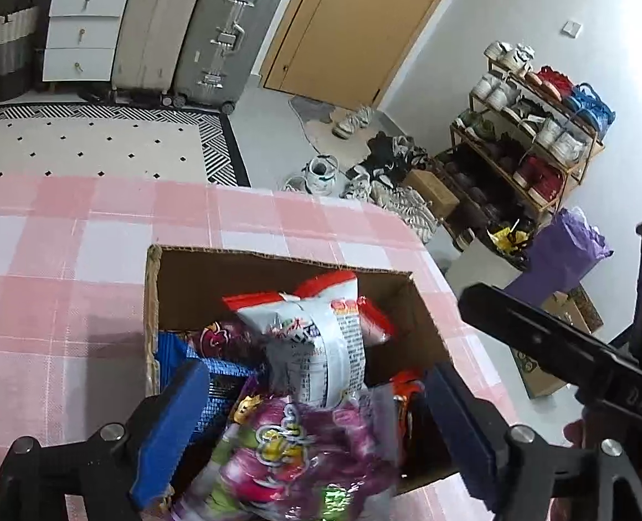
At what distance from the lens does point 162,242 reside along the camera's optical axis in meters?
0.332

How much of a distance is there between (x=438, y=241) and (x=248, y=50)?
1.526 m

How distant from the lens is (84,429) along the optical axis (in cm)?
17.8

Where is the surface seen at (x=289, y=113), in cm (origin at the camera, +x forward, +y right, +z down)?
(226.3, -21.6, -103.9)

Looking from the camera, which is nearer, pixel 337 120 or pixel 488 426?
pixel 488 426

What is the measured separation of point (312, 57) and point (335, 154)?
3.294 feet

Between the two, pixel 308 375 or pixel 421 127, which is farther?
pixel 421 127

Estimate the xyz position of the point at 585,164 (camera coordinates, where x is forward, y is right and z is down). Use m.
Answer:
(1.462, 1.488, -0.562)

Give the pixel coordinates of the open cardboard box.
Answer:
[414,291]

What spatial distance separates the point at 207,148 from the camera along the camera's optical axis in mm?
1504

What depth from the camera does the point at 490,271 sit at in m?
1.462

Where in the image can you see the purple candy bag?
(283, 457)

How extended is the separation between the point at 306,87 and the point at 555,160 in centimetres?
198.1

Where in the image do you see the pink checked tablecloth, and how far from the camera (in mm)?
[23, 280], 223 mm

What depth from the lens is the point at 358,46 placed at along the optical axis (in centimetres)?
244.2

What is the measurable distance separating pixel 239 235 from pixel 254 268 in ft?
0.520

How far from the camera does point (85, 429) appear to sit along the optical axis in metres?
0.179

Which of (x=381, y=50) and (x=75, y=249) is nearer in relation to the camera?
(x=75, y=249)

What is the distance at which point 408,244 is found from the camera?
507mm

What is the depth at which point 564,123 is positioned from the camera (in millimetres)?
1504
